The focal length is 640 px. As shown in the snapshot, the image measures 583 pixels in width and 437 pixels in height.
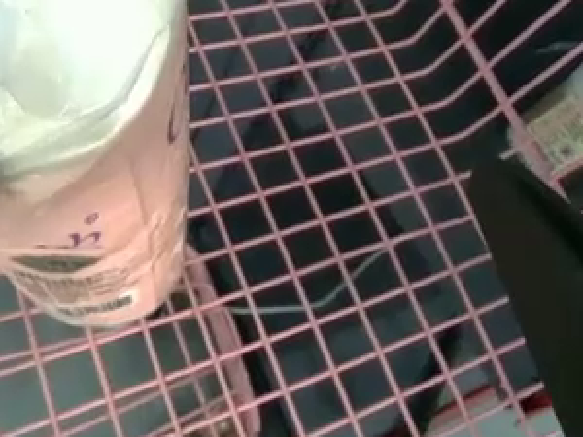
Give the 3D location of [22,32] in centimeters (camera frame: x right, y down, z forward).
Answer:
(-5.0, -3.5, 11.3)

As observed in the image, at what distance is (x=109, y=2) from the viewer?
11.9cm

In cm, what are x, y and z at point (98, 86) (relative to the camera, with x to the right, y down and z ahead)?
(-3.6, -2.5, 11.6)

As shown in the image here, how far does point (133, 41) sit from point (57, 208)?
4.0 cm

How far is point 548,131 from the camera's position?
48.1 centimetres

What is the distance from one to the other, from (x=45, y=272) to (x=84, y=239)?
27 millimetres

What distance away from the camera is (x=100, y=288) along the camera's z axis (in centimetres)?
19.9

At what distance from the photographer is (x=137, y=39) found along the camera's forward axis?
0.389 feet

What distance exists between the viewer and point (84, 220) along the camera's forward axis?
0.14 meters

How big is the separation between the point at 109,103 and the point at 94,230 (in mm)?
44

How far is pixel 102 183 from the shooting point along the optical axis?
130 millimetres

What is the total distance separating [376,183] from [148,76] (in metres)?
0.38

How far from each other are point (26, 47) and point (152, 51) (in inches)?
0.94

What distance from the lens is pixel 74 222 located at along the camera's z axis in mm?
142

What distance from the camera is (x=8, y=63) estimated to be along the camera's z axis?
4.36 inches

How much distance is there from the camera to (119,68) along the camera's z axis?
4.61 inches

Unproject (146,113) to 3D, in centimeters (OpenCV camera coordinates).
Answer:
(-2.9, -2.1, 12.4)
